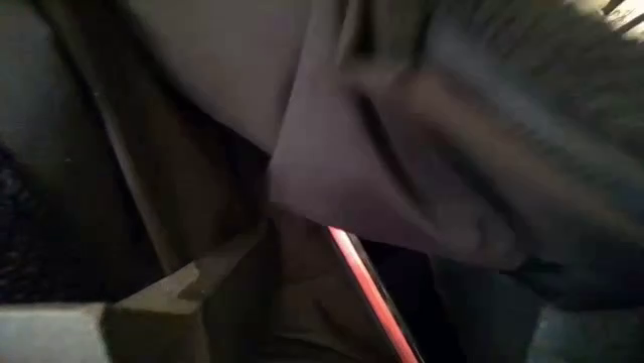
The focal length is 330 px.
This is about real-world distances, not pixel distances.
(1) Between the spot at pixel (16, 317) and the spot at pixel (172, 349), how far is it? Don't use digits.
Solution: Two centimetres
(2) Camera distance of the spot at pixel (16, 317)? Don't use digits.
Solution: Three centimetres
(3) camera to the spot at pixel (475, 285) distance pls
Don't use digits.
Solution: Eight centimetres
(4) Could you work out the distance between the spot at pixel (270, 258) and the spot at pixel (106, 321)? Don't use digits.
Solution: Six centimetres
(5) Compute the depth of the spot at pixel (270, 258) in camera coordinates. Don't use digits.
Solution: Ten centimetres
